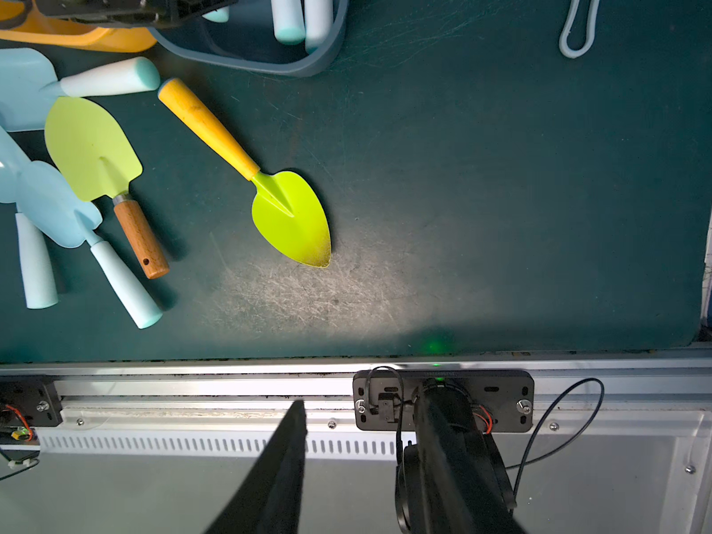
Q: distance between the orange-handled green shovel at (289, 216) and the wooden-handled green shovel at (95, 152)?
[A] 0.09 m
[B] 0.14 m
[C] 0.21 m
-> C
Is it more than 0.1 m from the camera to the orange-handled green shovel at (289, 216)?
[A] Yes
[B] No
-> A
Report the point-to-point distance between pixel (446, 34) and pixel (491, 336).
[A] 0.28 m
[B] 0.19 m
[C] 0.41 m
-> A
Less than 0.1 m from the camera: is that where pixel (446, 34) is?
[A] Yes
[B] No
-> B
